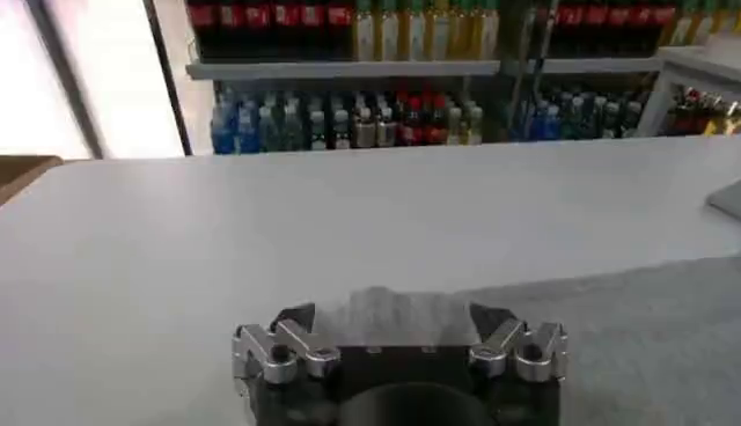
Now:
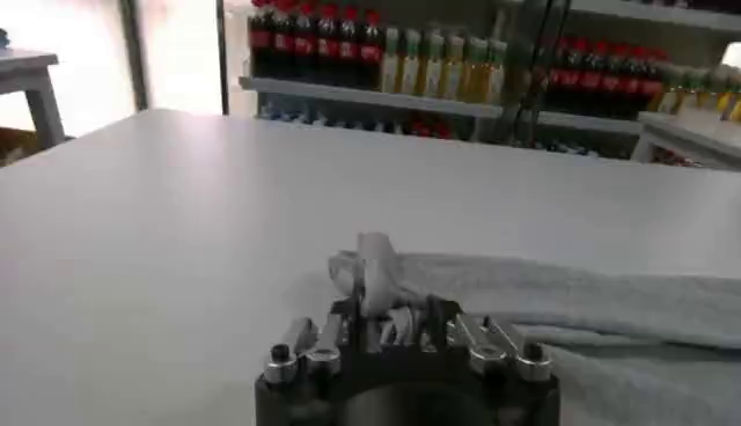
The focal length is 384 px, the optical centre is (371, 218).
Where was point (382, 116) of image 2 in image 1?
[362, 87]
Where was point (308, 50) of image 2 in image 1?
[264, 21]
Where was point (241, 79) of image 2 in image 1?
[189, 68]
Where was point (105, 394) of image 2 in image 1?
out of view
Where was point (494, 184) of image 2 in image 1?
[589, 222]
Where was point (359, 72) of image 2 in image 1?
[329, 40]
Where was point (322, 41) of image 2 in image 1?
[279, 7]
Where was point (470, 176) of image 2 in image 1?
[549, 212]
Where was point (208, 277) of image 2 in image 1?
out of view
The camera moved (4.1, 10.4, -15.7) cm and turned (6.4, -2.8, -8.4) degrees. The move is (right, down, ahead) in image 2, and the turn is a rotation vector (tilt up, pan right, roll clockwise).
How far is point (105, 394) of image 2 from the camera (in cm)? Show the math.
Match in image 1: out of view, so can't triangulate
Depth ≈ 16.6 cm
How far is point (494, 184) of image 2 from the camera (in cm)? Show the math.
Match in image 1: (589, 222)
Lens distortion: small
With the camera's turn undone = (589, 222) rotated by (-6.4, 2.8, 8.4) degrees = (611, 300)
Disparity in x = 611 − 494 = 117 px
Pixels from centre = 611 − 371 = 240 px
Depth = (focal length × move right − pixels from centre × move ahead) / disparity = (384 × 4.1 − 240 × (-15.7)) / 117 = (1574.4 − (-3768)) / 117 = 5342.4 / 117 = 45.7 cm
